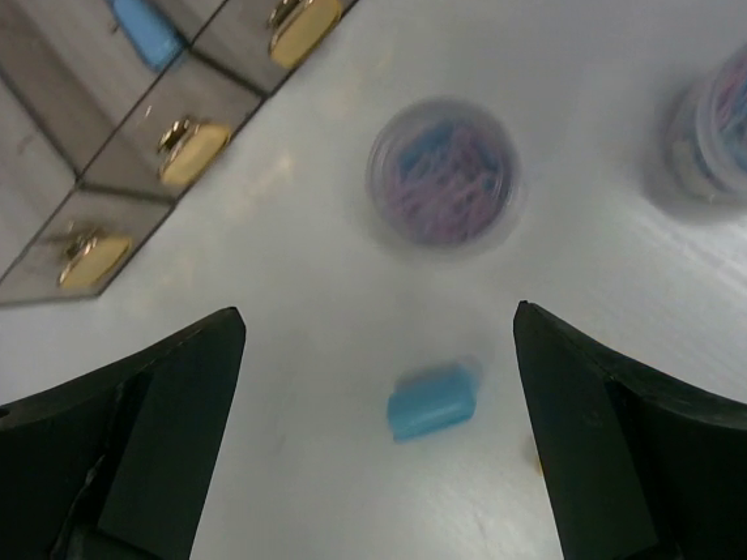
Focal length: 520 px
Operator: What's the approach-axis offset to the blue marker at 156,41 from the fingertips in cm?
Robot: 18.6 cm.
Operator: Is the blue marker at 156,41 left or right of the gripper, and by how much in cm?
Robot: Looks like 12.4 cm to the left.
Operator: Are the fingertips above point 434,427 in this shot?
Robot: Yes.
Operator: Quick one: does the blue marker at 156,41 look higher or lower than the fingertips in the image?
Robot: The blue marker at 156,41 is higher in the image.
